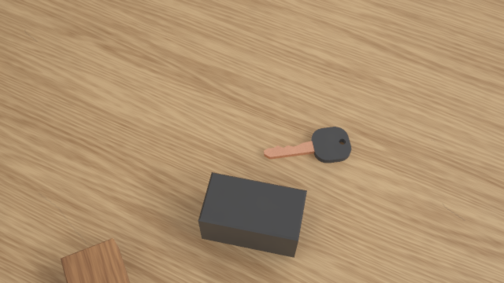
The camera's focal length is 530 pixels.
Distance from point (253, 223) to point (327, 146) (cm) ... 8 cm
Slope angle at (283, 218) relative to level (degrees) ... 0 degrees
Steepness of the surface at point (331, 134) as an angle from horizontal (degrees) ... 0 degrees
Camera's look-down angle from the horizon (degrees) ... 60 degrees
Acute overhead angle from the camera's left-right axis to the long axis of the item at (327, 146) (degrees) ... 9 degrees
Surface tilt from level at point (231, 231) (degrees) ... 89 degrees
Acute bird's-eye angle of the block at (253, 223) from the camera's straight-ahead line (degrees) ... 79 degrees
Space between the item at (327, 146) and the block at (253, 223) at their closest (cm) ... 3 cm
